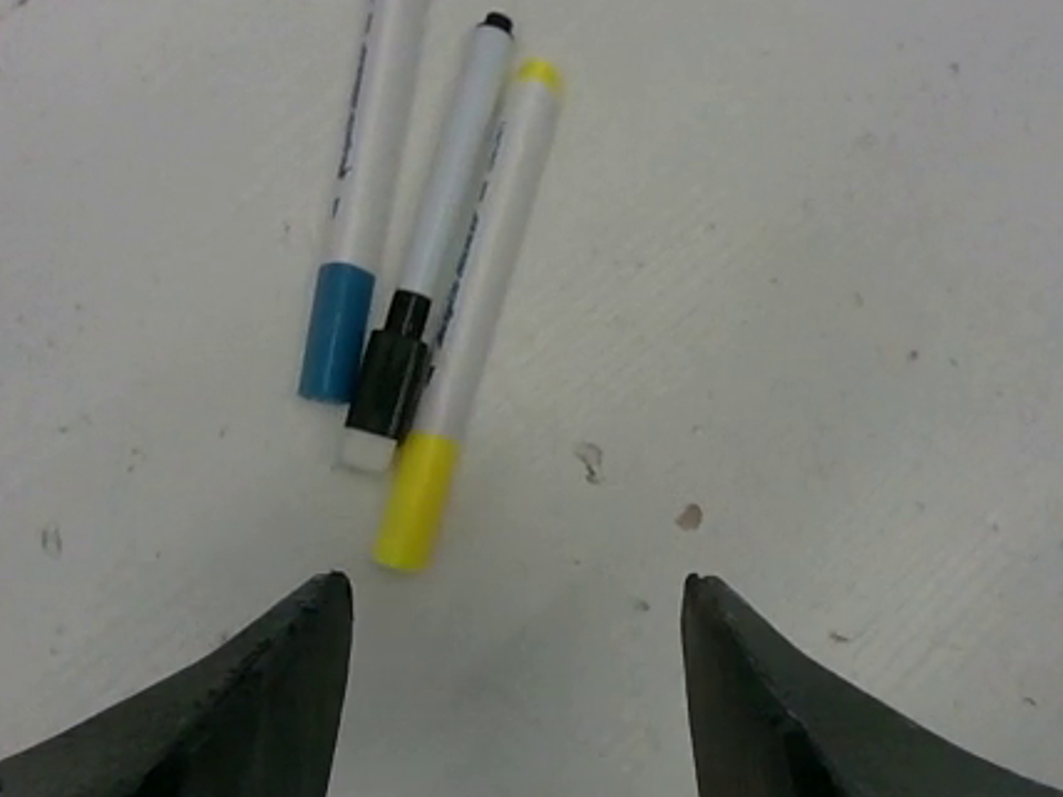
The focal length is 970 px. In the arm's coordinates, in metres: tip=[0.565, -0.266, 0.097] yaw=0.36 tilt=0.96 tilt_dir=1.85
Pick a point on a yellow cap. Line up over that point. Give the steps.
Yellow cap: pixel (428, 458)
Spot straight below the gripper: (504, 568)
Offset right in the picture: about -0.017 m
Offset up in the picture: about 0.025 m
Picture right, in the arm's axes = (cos(yaw), sin(yaw)) = (cos(0.36), sin(0.36)) = (0.936, 0.352)
Picture up, in the arm's axes = (-sin(yaw), cos(yaw)) = (-0.352, 0.936)
Move = offset right * picture right + offset up * picture up = -0.017 * (0.936, 0.352) + 0.025 * (-0.352, 0.936) = (-0.025, 0.017) m
Target = tip + move = (0.565, -0.266) + (-0.025, 0.017) = (0.540, -0.249) m
Distance to move = sqrt((-0.025)^2 + 0.017^2) = 0.030 m
Lined up before moving (within 0.02 m)? 0.030 >= 0.02, so no
